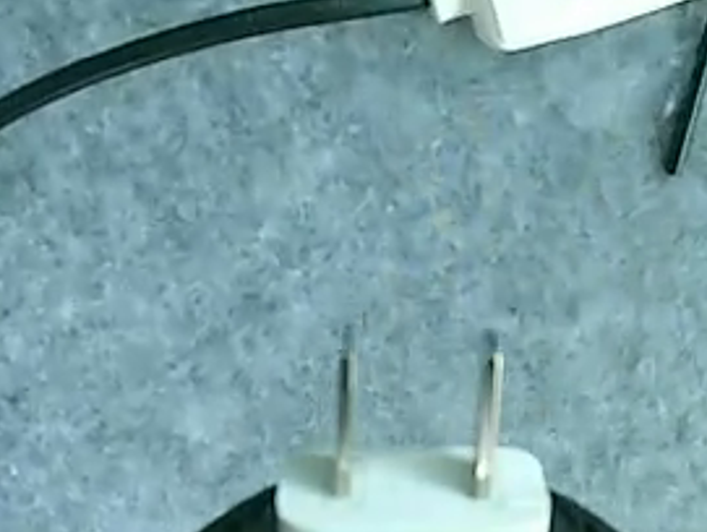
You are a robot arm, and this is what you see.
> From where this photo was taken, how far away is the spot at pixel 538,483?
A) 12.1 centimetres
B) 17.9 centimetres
A
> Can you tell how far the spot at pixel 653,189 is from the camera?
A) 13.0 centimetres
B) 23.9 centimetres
B
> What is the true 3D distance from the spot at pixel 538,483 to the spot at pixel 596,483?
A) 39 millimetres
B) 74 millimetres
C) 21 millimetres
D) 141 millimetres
D
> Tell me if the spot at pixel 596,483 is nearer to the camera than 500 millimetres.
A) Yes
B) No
A
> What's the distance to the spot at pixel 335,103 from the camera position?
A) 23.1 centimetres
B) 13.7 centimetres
A
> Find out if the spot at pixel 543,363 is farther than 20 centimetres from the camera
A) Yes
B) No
A
